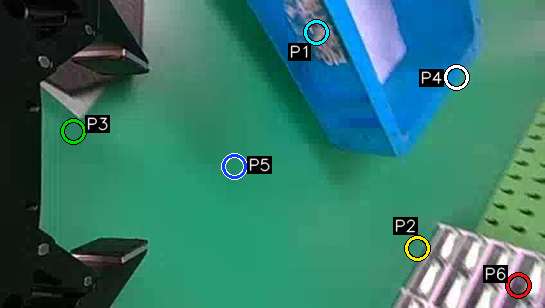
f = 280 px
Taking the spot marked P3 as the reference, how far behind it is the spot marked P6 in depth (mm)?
206 millimetres
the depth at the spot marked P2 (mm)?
543 millimetres
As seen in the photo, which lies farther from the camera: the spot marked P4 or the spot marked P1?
the spot marked P4
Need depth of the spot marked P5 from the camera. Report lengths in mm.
312 millimetres
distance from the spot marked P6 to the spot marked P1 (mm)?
501 millimetres
